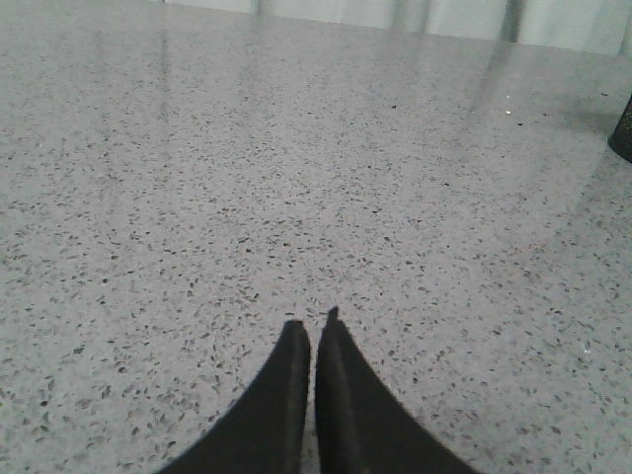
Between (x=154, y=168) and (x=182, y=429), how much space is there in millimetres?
155

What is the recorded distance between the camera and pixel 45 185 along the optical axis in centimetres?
23.9

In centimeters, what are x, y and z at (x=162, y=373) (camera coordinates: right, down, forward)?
(-5.1, 5.1, 16.0)

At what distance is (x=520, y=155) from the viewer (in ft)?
1.086

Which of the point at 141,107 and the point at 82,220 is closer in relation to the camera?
the point at 82,220

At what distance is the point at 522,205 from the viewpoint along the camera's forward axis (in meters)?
0.276

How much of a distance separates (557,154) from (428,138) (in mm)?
90

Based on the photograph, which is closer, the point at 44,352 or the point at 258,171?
the point at 44,352

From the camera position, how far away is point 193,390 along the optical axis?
0.157 metres

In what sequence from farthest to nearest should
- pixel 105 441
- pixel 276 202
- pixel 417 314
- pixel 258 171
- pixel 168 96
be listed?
pixel 168 96
pixel 258 171
pixel 276 202
pixel 417 314
pixel 105 441

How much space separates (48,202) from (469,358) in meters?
0.196

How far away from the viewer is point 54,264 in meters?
0.196

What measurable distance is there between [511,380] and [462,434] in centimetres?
3.2

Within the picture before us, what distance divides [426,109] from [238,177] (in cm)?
18.5

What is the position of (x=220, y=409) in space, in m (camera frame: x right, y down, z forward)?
(-0.030, 0.060, 0.153)

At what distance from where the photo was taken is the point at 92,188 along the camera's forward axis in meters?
0.242

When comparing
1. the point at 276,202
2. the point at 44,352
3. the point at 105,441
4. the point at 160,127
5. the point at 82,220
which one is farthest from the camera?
the point at 160,127

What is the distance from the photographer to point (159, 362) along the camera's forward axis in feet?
0.537

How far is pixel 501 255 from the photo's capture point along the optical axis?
23.5cm

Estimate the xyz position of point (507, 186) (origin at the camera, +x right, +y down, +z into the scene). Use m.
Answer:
(0.114, -0.019, 0.293)

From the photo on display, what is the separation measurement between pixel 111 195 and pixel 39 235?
0.039 m

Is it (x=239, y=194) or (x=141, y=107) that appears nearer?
(x=239, y=194)

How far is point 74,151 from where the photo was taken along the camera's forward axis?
10.57 inches
